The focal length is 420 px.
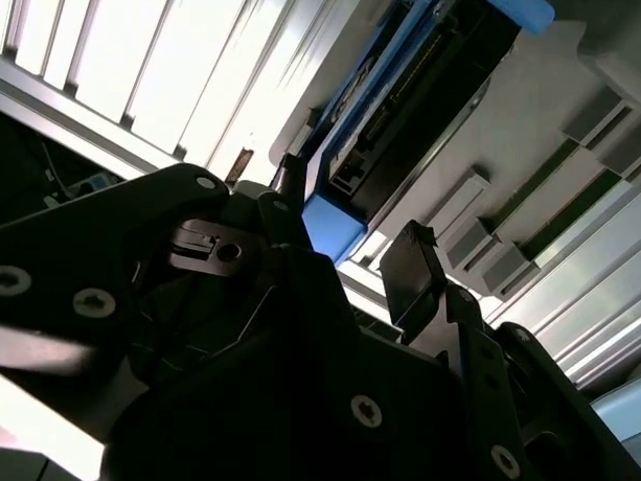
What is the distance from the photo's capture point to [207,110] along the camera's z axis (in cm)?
27.5

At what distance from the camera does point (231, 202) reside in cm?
10.9

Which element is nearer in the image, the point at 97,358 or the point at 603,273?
the point at 97,358

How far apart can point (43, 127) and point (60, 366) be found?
288 mm

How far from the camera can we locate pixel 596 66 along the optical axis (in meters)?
0.121

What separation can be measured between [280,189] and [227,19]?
171 mm

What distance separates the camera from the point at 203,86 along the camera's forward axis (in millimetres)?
266

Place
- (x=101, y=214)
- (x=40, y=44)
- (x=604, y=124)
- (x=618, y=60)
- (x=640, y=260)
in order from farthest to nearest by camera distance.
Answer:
(x=640, y=260) > (x=40, y=44) > (x=604, y=124) > (x=618, y=60) > (x=101, y=214)

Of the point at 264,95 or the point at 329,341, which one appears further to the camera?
the point at 264,95

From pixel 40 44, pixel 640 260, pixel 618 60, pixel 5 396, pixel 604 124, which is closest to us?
pixel 5 396

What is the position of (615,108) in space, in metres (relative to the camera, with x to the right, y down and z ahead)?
(0.167, -0.075, 0.231)

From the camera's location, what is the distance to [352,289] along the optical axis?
1.117ft

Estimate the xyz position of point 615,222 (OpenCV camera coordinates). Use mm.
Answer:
(215, -13, 297)

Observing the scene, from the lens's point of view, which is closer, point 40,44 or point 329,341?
point 329,341

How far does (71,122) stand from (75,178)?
1.058 m

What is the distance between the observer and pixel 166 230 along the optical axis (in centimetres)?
9.0

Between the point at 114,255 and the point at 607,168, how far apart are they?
0.302 meters

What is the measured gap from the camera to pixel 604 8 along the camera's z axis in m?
0.122

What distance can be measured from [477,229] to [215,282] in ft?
0.748

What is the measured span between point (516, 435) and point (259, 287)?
0.060 meters

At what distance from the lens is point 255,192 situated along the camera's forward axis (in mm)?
118

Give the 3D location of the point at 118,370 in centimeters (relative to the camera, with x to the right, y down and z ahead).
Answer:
(-3.2, 2.1, 6.6)

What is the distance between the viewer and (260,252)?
0.104m
